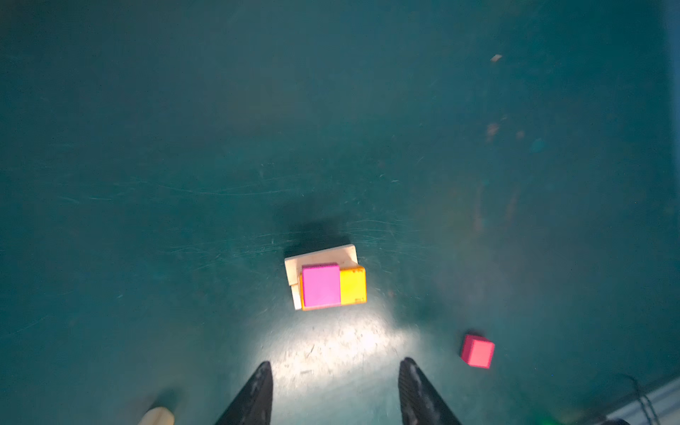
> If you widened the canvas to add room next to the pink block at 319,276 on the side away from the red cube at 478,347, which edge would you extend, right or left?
left
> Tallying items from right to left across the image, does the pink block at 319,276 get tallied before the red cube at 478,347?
no
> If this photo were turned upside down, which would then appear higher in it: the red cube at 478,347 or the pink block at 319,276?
the red cube
